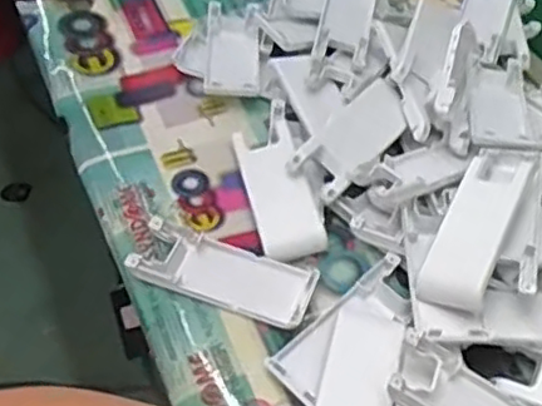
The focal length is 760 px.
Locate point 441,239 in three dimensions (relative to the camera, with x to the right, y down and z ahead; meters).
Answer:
(0.096, 0.021, 0.426)

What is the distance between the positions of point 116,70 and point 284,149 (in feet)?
0.510

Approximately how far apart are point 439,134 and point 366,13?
0.129 m

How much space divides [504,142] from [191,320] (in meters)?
0.216

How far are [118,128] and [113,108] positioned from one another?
0.058 feet

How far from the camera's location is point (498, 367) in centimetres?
41.7

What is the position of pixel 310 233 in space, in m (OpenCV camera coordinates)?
(0.024, 0.019, 0.465)

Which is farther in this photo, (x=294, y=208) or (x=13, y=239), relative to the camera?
(x=13, y=239)

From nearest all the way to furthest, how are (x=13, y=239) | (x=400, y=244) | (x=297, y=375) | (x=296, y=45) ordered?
(x=297, y=375)
(x=400, y=244)
(x=296, y=45)
(x=13, y=239)

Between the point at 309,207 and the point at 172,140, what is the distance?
0.114m

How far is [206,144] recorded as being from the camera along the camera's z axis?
0.521m

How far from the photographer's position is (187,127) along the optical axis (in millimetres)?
533

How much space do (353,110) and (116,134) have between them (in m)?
0.165

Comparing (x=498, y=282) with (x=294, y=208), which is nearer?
(x=498, y=282)

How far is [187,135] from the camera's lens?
20.79 inches

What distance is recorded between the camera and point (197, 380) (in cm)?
41.4

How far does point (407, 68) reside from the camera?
1.662 ft

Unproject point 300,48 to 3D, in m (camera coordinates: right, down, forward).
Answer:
(0.022, -0.114, 0.557)

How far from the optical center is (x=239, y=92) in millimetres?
536

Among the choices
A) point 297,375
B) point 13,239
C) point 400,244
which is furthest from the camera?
point 13,239

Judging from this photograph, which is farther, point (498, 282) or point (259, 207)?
point (259, 207)

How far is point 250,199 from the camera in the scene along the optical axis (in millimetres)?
481

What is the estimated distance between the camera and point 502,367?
418mm
